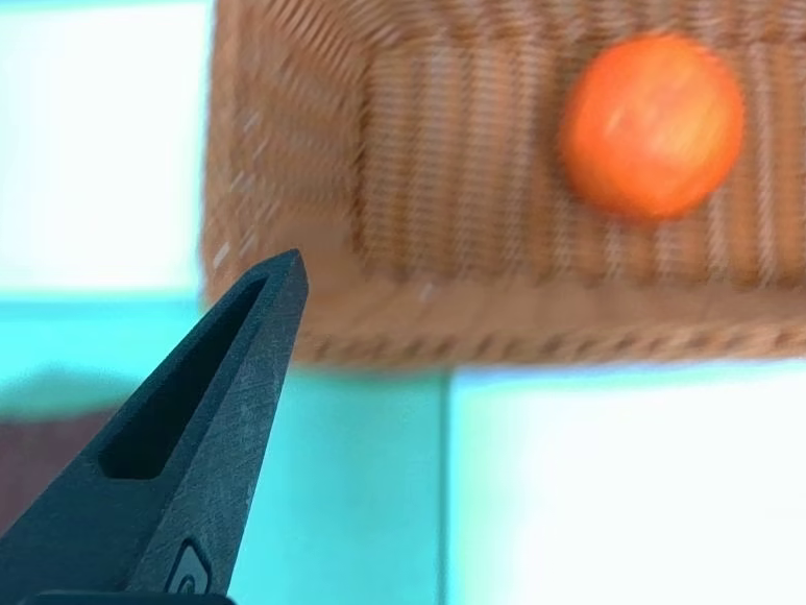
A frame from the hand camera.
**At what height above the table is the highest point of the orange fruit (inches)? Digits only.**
2.8

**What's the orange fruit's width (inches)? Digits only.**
3.0

